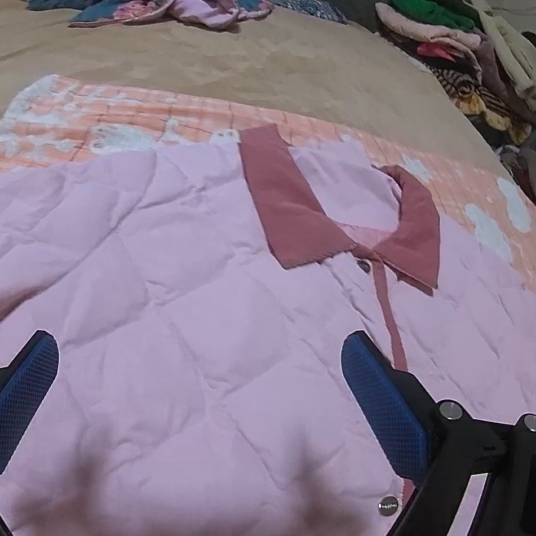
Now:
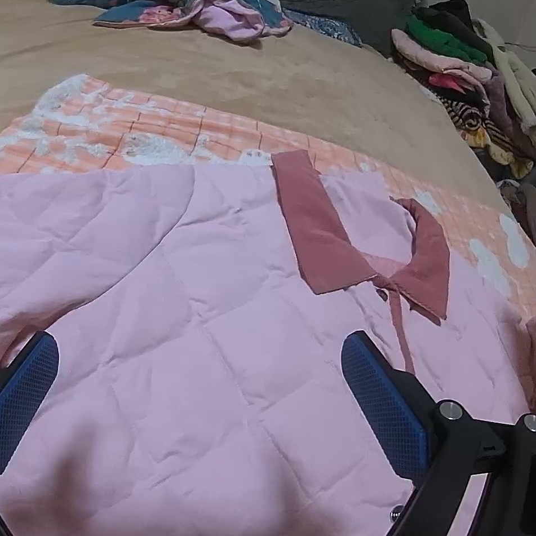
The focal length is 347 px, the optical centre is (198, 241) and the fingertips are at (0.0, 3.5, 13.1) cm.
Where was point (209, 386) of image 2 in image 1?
[167, 370]
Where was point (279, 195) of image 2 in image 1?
[245, 170]
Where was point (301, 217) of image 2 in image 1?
[268, 190]
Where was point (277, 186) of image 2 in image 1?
[243, 161]
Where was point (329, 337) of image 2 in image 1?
[302, 313]
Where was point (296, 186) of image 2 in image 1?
[263, 160]
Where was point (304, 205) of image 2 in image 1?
[271, 178]
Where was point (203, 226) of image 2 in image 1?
[163, 207]
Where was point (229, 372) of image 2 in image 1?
[188, 355]
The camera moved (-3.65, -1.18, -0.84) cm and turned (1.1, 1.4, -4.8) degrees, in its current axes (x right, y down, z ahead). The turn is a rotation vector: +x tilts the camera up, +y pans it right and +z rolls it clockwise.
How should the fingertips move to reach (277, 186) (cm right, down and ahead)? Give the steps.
In image 1: (243, 161)
Lens distortion: small
Without the rotation = (243, 161) rotated by (-1.1, -1.4, 4.8) degrees = (240, 172)
Parallax in x = 240 - 277 = -37 px
Pixels from centre = 240 - 198 = 42 px
Depth = (focal length * move right - pixels from centre * move ahead) / parallax = (347 * (-3.65) - 42 * (-0.84)) / (-37) = (-1266.55 - (-35.28)) / (-37) = -1231.27 / (-37) = 33.3 cm
Right of the camera ~ 7.8 cm
Down from the camera ~ -5.5 cm
Offset = (right, down, depth) - fingertips = (7.8, -5.5, 33.3) - (0.0, 3.5, 13.1) = (7.8, -9.0, 20.2) cm
If I closed now, would that point be between the fingertips? no
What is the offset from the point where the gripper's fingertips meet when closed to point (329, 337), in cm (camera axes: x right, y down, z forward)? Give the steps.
In image 1: (302, 313)
Lens distortion: too large to triangulate
Estimated depth ~ 24.2 cm
Right of the camera ~ 9.9 cm
Down from the camera ~ 7.2 cm
Offset = (right, down, depth) - fingertips = (9.9, 7.2, 24.2) - (0.0, 3.5, 13.1) = (9.9, 3.7, 11.1) cm
If I closed now, would that point be between the fingertips? no
